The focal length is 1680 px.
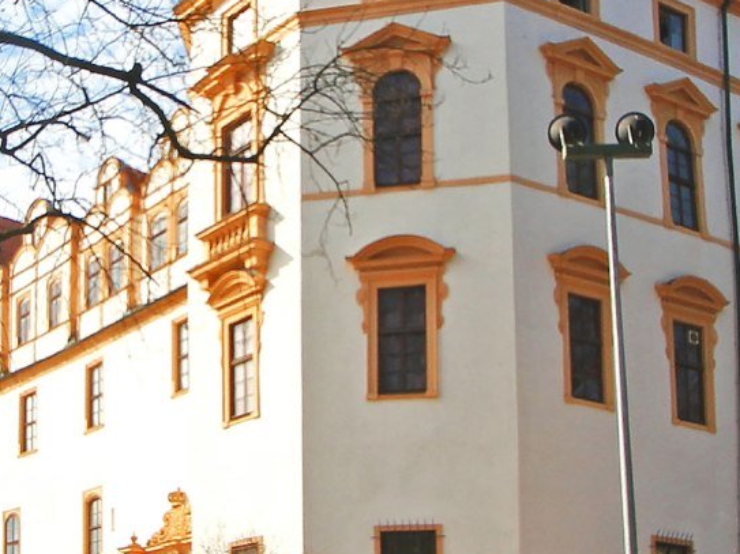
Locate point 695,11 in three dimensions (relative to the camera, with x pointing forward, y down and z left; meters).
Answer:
(35.85, -5.70, -6.99)

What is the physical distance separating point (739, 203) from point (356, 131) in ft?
82.5

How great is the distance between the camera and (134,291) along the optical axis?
37.7m

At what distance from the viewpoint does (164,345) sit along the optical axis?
3670 cm

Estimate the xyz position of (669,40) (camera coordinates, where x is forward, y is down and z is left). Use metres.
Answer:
(35.20, -4.99, -6.32)

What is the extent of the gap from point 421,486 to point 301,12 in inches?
366

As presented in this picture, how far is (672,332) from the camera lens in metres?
32.7

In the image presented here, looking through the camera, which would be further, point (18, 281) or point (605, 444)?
point (18, 281)

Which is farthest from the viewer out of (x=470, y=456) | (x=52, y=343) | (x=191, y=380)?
(x=52, y=343)

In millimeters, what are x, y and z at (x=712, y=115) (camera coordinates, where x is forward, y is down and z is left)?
(35095, -3409, -7198)

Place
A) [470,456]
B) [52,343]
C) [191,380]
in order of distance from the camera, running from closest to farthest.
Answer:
[470,456] < [191,380] < [52,343]

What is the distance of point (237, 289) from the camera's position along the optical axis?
3254 centimetres

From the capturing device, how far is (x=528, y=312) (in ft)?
99.3

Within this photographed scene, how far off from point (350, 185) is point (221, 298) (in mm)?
3621

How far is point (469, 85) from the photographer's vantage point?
31355 millimetres

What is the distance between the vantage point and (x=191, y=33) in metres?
10.9

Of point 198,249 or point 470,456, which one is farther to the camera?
point 198,249

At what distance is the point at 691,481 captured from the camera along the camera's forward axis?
31.6 meters

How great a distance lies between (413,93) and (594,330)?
5.65 metres

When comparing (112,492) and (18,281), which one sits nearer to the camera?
(112,492)

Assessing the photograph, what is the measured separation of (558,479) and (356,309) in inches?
189

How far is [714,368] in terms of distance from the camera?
109 ft

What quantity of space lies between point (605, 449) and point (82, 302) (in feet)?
58.4
